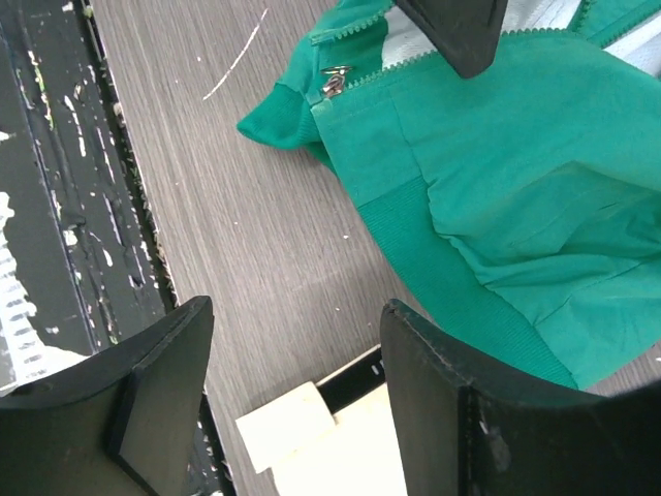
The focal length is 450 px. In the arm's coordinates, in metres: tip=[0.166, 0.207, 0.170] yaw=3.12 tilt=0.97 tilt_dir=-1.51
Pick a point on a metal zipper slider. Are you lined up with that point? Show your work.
Metal zipper slider: pixel (334, 87)
Going straight down, the gripper lands at: (322, 301)
Error right in the image ≈ 0.011 m
Error up in the image ≈ 0.116 m
Image right, in the arm's axes = (cos(yaw), sin(yaw)) = (cos(3.12), sin(3.12)) = (-1.000, 0.022)
Image up, in the arm's axes = (-sin(yaw), cos(yaw)) = (-0.022, -1.000)
Move = error right · image right + error up · image up = 0.011 · (-1.000, 0.022) + 0.116 · (-0.022, -1.000) = (-0.014, -0.116) m
New position = tip + move = (0.166, 0.207) + (-0.014, -0.116) = (0.152, 0.091) m
Distance to move = √((-0.014)² + (-0.116)²) = 0.117 m
Lined up (within 0.02 m)? 0.117 ≥ 0.02, so no
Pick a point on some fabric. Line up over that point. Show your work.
Fabric: pixel (543, 180)
Going straight down, the gripper lands at: (322, 301)
Error right in the image ≈ 0.120 m
Error up in the image ≈ 0.064 m
Image right, in the arm's axes = (cos(yaw), sin(yaw)) = (cos(3.12), sin(3.12)) = (-1.000, 0.022)
Image up, in the arm's axes = (-sin(yaw), cos(yaw)) = (-0.022, -1.000)
Move = error right · image right + error up · image up = 0.120 · (-1.000, 0.022) + 0.064 · (-0.022, -1.000) = (-0.121, -0.061) m
New position = tip + move = (0.166, 0.207) + (-0.121, -0.061) = (0.045, 0.146) m
Distance to move = √((-0.121)² + (-0.061)²) = 0.136 m
Lined up before moving (within 0.02 m)? 0.136 ≥ 0.02, so no
